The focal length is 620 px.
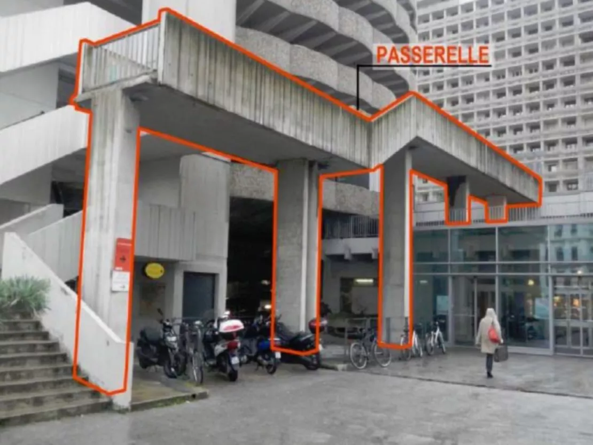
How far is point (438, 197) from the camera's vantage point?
77500 millimetres

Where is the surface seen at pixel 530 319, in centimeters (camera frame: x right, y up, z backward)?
(727, -302, -1933)

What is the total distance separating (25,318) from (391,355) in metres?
9.42

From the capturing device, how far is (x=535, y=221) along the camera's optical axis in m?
19.2

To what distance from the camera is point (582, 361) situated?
17.4m

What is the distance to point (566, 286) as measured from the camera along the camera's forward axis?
18891mm

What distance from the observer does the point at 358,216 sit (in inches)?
1055

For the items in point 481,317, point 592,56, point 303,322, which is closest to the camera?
point 303,322

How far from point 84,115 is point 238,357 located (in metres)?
5.99

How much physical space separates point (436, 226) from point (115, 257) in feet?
45.9

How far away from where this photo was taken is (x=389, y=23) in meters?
30.0

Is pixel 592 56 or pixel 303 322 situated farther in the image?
pixel 592 56

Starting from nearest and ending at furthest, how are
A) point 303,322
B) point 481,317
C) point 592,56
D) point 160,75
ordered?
point 160,75
point 303,322
point 481,317
point 592,56

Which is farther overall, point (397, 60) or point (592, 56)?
point (592, 56)

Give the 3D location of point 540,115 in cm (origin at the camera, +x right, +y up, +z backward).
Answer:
(2747, 1204, -7000)

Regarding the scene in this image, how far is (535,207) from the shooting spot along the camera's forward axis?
24.4 m

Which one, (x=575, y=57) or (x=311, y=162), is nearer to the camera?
(x=311, y=162)

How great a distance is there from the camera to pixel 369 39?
26672 mm

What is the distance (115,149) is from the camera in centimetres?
966

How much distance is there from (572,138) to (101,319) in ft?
222

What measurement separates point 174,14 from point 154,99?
139cm

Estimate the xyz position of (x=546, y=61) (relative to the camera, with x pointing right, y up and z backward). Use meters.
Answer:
(28.59, 18.47, -71.12)

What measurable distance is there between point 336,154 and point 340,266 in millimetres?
14995
